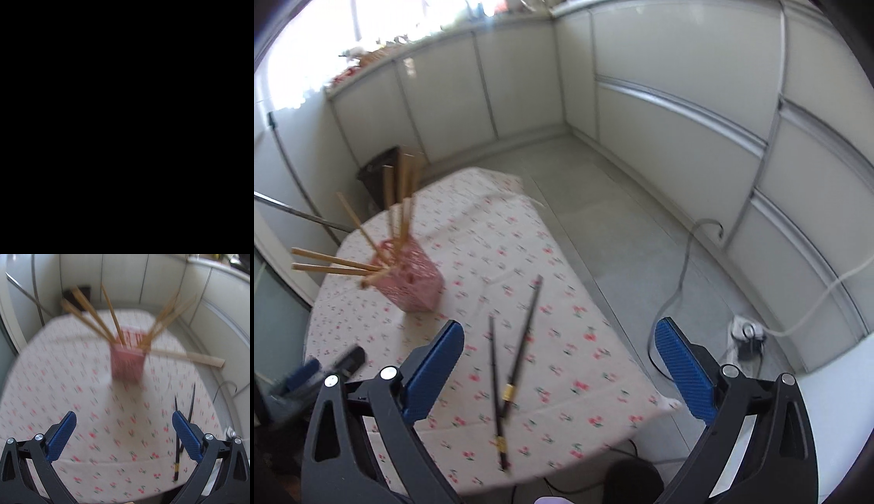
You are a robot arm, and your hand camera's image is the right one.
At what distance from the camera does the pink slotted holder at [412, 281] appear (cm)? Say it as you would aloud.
Twenty-eight centimetres.

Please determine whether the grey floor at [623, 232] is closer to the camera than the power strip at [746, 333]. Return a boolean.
False

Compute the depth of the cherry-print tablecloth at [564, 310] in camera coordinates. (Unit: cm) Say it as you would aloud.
Thirty centimetres.

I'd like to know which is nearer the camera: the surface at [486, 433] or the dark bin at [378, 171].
The surface at [486, 433].

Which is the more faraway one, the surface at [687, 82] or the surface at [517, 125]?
The surface at [517, 125].

